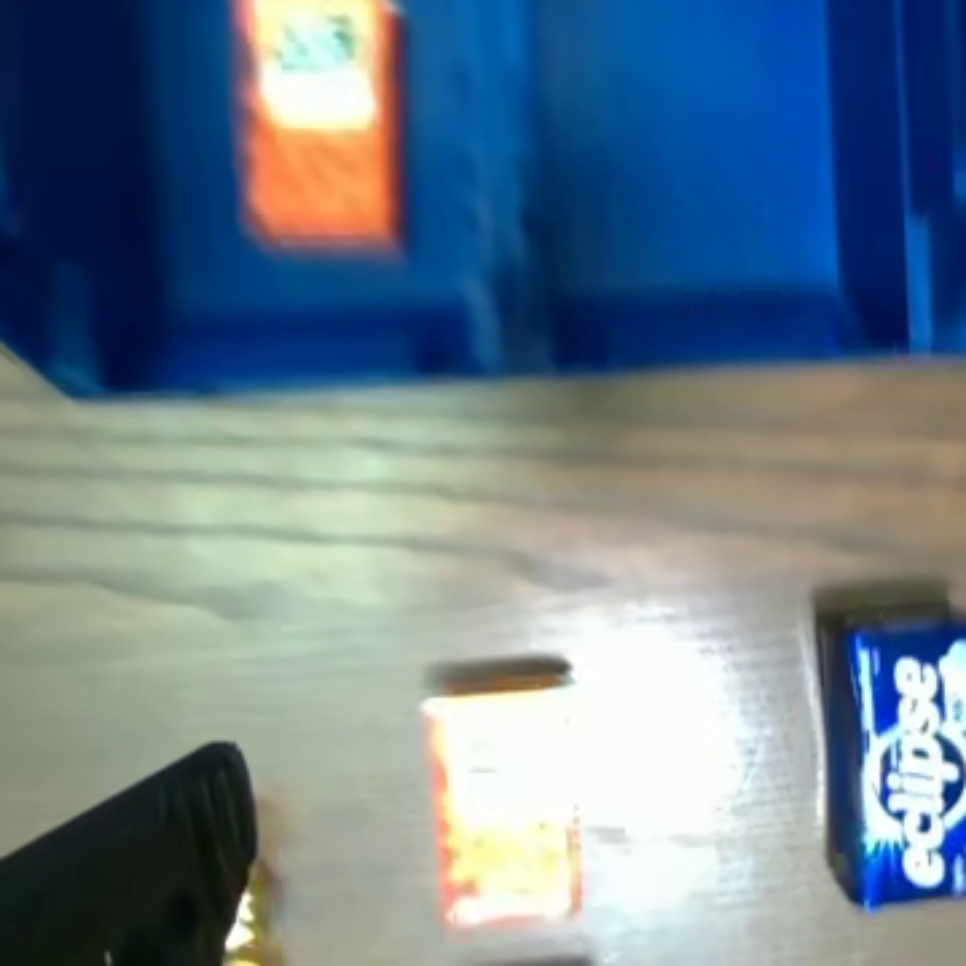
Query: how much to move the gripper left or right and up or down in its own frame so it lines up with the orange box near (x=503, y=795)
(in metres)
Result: The alignment correction needed for the orange box near (x=503, y=795) in gripper coordinates is 0.036 metres to the left and 0.110 metres down.
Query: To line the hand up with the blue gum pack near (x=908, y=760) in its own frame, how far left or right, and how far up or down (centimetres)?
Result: Shift 7.3 centimetres to the right and 9.3 centimetres down.
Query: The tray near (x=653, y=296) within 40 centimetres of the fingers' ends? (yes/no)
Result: Yes
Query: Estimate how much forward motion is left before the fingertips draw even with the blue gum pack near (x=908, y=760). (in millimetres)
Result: Around 107 millimetres forward.
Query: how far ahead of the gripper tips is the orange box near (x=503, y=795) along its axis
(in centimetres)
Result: 10.4 centimetres from the fingertips.
